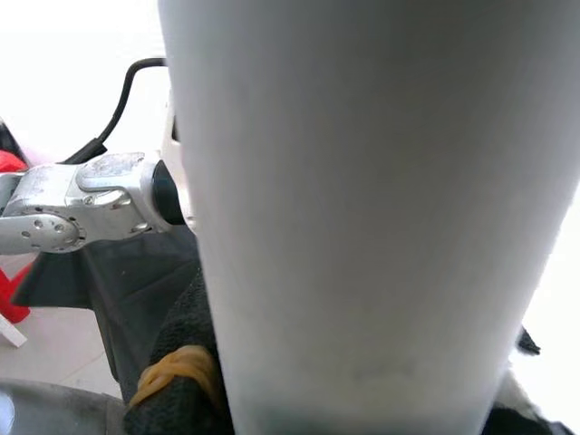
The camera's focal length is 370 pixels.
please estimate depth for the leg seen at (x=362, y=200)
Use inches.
Approximately 1.7 in
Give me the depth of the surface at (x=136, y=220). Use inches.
Approximately 9.4 in
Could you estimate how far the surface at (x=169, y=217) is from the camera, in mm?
Approximately 238 mm
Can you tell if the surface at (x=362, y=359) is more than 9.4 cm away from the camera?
No
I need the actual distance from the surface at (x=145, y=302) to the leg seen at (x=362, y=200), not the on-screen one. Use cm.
Approximately 32.4 cm
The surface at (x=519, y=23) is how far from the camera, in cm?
Approximately 3.6 cm
